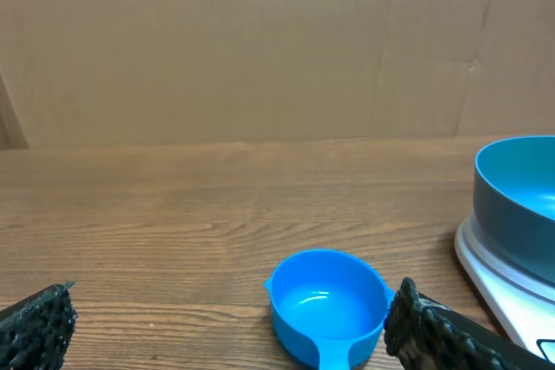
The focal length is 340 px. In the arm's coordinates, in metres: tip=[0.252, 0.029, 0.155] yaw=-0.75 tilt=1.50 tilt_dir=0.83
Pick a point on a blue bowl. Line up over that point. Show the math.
Blue bowl: pixel (519, 162)
Spot straight below the gripper: below the image
Offset right in the image ≈ 0.270 m
Offset up in the image ≈ 0.225 m
Image right, in the arm's axes = (cos(yaw), sin(yaw)) = (cos(-0.75), sin(-0.75)) = (0.732, -0.682)
Image up, in the arm's axes = (-sin(yaw), cos(yaw)) = (0.682, 0.732)
Move = offset right × image right + offset up × image up = 0.270 × (0.732, -0.682) + 0.225 × (0.682, 0.732) = (0.351, -0.019) m
Target = tip + move = (0.252, 0.029) + (0.351, -0.019) = (0.603, 0.010) m
Distance to move = √(0.351² + (-0.019)²) = 0.352 m
Lined up before the move (within 0.02 m)? 0.352 ≥ 0.02, so no
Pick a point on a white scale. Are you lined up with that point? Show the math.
White scale: pixel (524, 299)
Spot straight below the gripper: below the image
Offset right in the image ≈ 0.216 m
Offset up in the image ≈ 0.114 m
Image right, in the arm's axes = (cos(yaw), sin(yaw)) = (cos(-0.75), sin(-0.75)) = (0.732, -0.682)
Image up, in the arm's axes = (-sin(yaw), cos(yaw)) = (0.682, 0.732)
Move = offset right × image right + offset up × image up = 0.216 × (0.732, -0.682) + 0.114 × (0.682, 0.732) = (0.236, -0.064) m
Target = tip + move = (0.252, 0.029) + (0.236, -0.064) = (0.488, -0.035) m
Distance to move = √(0.236² + (-0.064)²) = 0.245 m
Lined up (within 0.02 m)? 0.245 ≥ 0.02, so no
